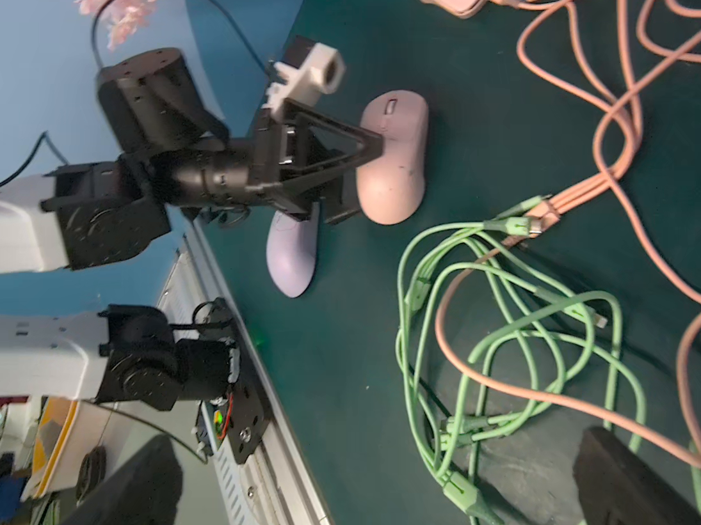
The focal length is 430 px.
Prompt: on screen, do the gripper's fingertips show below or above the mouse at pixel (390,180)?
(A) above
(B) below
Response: B

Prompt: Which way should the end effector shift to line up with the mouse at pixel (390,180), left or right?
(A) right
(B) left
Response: A

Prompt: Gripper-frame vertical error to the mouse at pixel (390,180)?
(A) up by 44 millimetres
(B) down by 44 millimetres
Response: B

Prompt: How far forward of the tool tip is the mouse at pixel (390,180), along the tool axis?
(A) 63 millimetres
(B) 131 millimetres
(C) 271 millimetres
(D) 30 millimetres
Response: C

